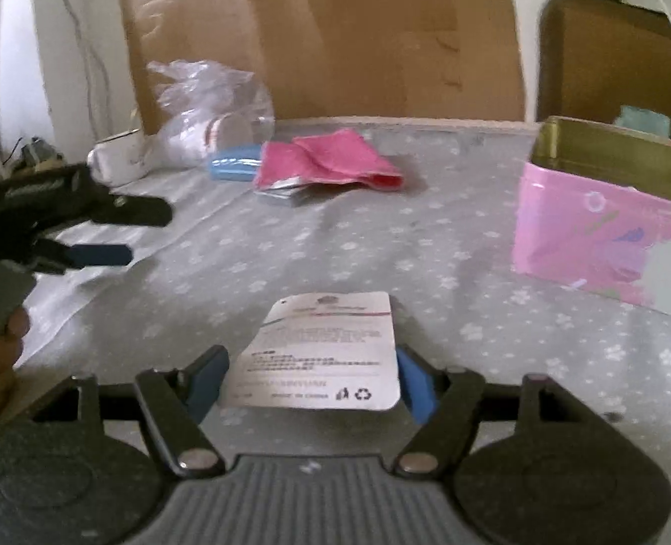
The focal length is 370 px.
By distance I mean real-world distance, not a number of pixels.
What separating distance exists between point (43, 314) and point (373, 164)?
33.7 centimetres

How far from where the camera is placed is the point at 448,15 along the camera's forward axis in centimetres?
41.3

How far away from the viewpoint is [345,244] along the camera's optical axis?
0.887 feet

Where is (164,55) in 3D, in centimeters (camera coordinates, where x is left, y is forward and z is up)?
(32.5, 58.2, 42.6)

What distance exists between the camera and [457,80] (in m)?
0.466

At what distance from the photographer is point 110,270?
272mm

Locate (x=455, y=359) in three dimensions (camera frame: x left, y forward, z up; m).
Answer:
(-0.057, 0.167, -0.041)

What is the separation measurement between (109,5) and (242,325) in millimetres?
832

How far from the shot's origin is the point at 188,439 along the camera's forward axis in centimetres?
6.0

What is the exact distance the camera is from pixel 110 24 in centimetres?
57.3

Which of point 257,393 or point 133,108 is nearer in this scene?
point 257,393

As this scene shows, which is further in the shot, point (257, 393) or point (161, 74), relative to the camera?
point (161, 74)

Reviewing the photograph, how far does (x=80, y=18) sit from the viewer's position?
57.0 centimetres

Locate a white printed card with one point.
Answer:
[317, 354]

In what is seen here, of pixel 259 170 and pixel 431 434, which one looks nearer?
pixel 431 434

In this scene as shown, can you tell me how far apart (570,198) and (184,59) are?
676 mm

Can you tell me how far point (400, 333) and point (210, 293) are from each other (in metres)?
0.124

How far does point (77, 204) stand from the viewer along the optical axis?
5.48 inches
